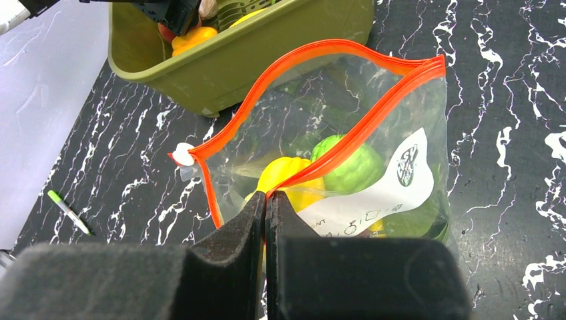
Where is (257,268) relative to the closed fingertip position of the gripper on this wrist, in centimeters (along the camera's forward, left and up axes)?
(-4.5, 0.1, -2.1)

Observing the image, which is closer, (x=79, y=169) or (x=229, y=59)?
(x=229, y=59)

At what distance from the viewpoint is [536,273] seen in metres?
0.299

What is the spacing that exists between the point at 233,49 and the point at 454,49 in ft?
1.005

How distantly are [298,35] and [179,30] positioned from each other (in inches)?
7.81

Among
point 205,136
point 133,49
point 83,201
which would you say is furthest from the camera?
point 83,201

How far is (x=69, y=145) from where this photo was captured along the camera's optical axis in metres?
0.643

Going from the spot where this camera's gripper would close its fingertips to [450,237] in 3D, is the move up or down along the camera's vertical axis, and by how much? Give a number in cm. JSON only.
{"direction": "down", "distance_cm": 7.0}

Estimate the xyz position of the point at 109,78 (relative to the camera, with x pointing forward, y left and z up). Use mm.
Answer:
(666, 403, 197)

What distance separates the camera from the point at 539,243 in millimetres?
305

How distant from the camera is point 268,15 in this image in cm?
32.2

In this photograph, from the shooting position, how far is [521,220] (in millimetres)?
317

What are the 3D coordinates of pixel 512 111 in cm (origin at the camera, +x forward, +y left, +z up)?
(35.3, -28.3, 6.3)

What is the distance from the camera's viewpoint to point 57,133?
2.153 ft

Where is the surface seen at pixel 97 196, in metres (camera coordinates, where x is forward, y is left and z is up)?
(0.564, 0.366, -0.066)

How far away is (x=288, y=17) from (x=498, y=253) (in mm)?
357

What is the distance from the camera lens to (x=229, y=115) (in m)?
0.507

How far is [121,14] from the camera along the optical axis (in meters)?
0.445

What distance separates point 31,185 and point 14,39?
0.999ft

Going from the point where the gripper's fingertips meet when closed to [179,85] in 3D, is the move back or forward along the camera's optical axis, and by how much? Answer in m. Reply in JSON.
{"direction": "forward", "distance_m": 0.246}

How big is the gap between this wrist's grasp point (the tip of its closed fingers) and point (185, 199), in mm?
372

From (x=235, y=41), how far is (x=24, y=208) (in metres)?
0.636

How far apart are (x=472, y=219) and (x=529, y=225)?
0.053 m

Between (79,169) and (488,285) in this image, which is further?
(79,169)

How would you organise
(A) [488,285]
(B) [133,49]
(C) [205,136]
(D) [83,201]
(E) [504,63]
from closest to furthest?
(A) [488,285] < (E) [504,63] < (B) [133,49] < (C) [205,136] < (D) [83,201]

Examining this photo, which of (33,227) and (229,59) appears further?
(33,227)

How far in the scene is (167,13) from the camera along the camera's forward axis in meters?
0.423
